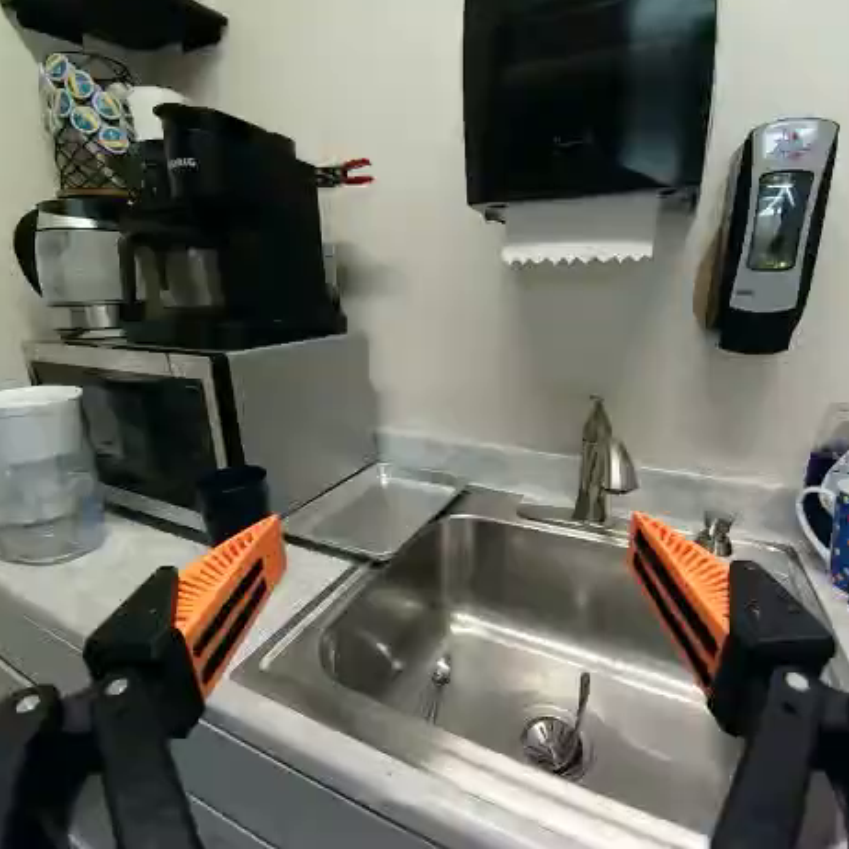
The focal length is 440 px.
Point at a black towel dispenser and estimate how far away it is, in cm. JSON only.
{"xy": [588, 59], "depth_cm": 50.9}
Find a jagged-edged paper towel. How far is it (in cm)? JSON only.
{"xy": [592, 228], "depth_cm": 58.2}
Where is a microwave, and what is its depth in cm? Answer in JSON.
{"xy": [291, 408], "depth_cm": 74.4}
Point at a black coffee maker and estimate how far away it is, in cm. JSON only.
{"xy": [221, 232], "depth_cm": 72.1}
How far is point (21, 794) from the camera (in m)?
0.08
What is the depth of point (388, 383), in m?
1.01
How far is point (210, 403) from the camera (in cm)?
62.1
